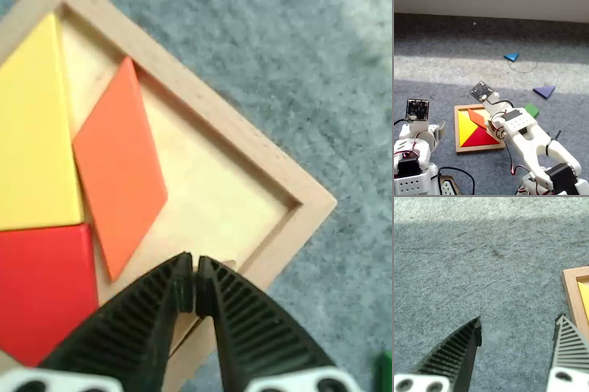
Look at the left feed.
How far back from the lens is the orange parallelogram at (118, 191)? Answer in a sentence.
The orange parallelogram at (118, 191) has a depth from the camera of 12.1 centimeters.
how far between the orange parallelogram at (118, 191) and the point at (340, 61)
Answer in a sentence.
The Euclidean distance from the orange parallelogram at (118, 191) to the point at (340, 61) measures 9.2 centimeters.
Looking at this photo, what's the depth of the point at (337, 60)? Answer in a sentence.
From where the picture was taken, the point at (337, 60) is about 13.2 centimeters away.
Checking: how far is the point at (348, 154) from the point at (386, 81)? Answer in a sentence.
The real-world distance between the point at (348, 154) and the point at (386, 81) is approximately 3.1 centimeters.
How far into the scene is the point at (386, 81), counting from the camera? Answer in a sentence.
The distance between the lens and the point at (386, 81) is 13.4 centimeters.
